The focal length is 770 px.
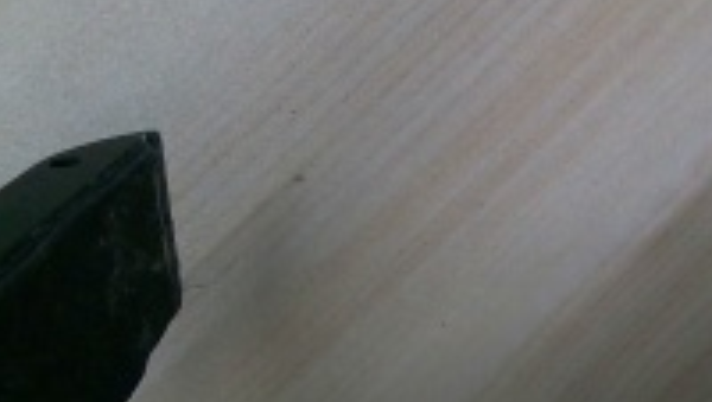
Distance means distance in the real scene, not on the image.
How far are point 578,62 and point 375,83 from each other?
0.104 feet

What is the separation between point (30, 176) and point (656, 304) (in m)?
0.085

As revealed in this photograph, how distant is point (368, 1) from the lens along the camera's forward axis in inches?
4.67

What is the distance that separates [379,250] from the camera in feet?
0.386

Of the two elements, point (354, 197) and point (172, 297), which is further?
point (354, 197)

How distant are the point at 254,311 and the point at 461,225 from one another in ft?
0.108

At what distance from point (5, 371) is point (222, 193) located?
55mm

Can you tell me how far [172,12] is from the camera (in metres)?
0.121

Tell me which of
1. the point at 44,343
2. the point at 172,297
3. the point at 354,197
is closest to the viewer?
the point at 44,343

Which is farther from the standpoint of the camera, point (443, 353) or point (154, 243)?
point (443, 353)

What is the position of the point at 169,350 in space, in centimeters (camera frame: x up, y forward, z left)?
(-2.2, 12.1, 2.6)

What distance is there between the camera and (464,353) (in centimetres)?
11.6

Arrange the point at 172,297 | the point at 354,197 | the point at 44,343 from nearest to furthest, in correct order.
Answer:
the point at 44,343 < the point at 172,297 < the point at 354,197

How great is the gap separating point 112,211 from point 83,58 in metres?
0.048

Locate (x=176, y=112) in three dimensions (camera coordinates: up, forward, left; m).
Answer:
(0.014, 0.121, 0.026)

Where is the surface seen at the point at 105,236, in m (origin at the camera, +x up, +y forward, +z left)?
(-0.003, 0.082, 0.024)

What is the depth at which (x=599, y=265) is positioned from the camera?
0.114 m

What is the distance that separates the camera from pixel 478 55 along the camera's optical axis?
0.383ft

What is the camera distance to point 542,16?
0.116 metres

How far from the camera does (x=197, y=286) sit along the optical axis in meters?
0.120

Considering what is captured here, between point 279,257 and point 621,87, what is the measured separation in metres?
0.058

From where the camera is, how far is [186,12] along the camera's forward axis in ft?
0.398

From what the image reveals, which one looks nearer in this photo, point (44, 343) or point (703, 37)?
point (44, 343)
